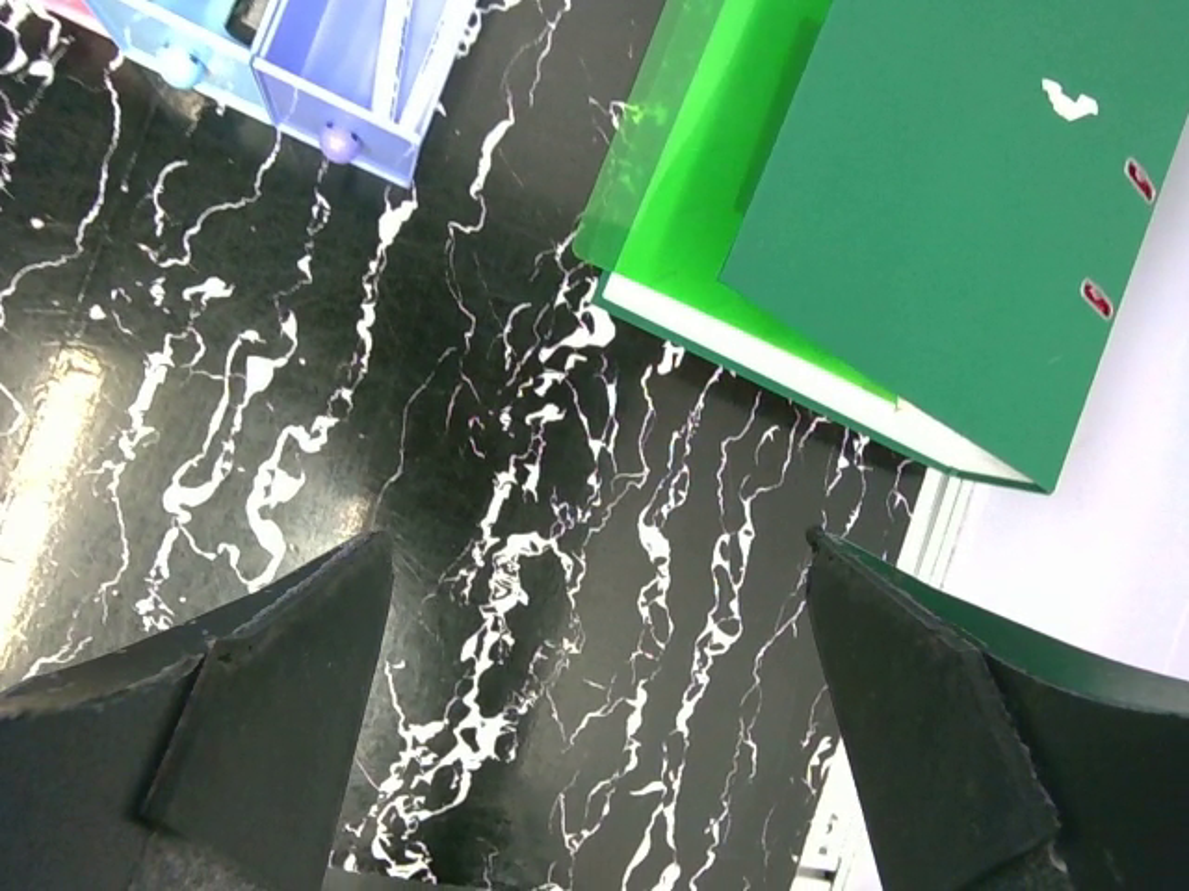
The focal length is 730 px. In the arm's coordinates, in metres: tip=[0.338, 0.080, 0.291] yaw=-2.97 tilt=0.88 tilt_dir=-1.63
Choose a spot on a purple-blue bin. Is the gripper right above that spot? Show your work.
Purple-blue bin: pixel (353, 75)
Going straight down, the gripper lands at: (465, 478)
Offset right in the image ≈ -0.059 m
Offset up in the image ≈ 0.218 m
Image right, in the arm's axes = (cos(yaw), sin(yaw)) = (cos(-2.97), sin(-2.97)) = (-0.985, -0.171)
Image up, in the arm's axes = (-sin(yaw), cos(yaw)) = (0.171, -0.985)
Move = offset right × image right + offset up × image up = -0.059 × (-0.985, -0.171) + 0.218 × (0.171, -0.985) = (0.095, -0.205) m
Goal = tip + move = (0.338, 0.080) + (0.095, -0.205) = (0.433, -0.125) m
Length of the move = √(0.095² + (-0.205)²) = 0.226 m
Lined up (within 0.02 m)? 0.226 ≥ 0.02, so no
